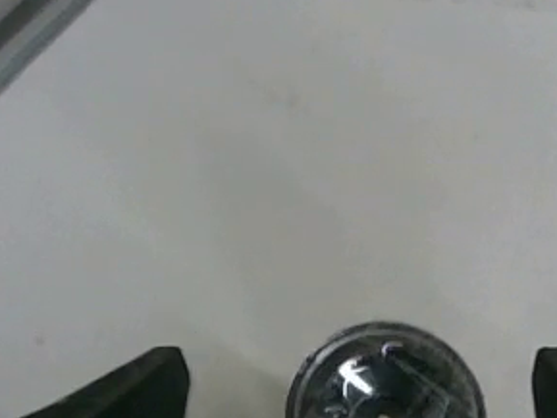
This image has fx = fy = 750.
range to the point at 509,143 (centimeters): 41
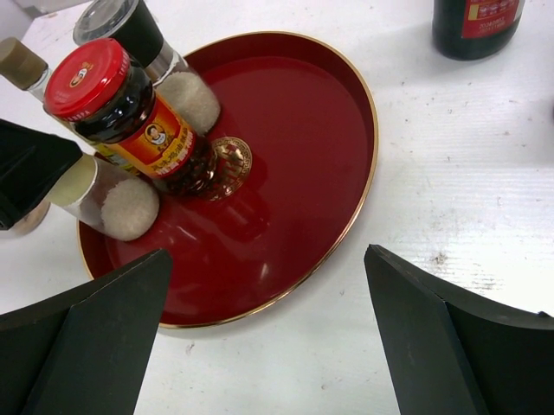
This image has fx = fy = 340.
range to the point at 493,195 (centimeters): 24
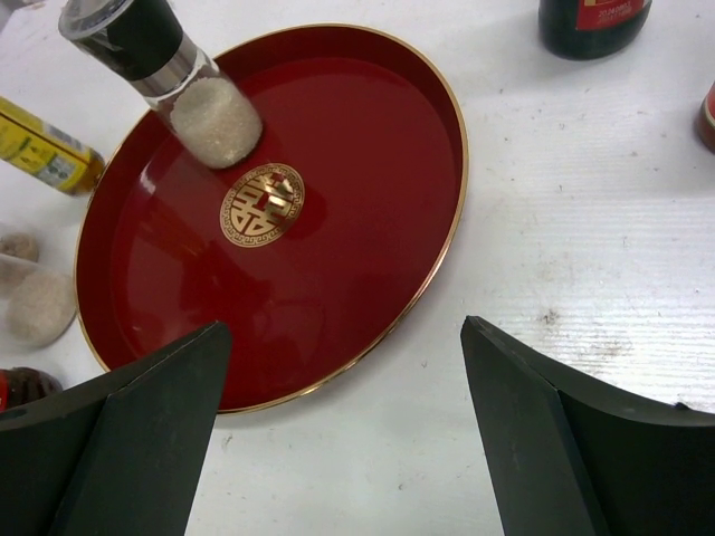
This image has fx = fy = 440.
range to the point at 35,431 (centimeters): 6
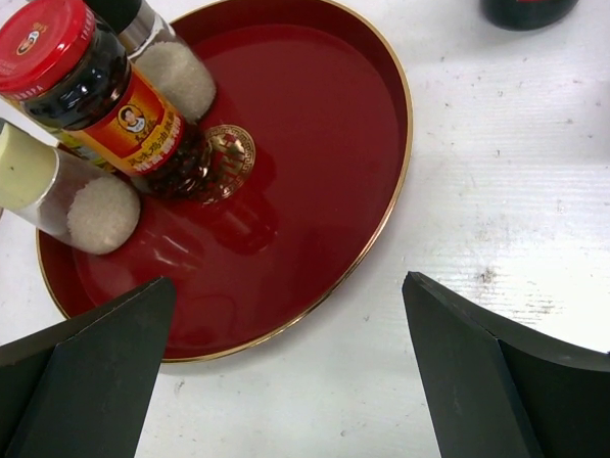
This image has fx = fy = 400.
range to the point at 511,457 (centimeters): 7
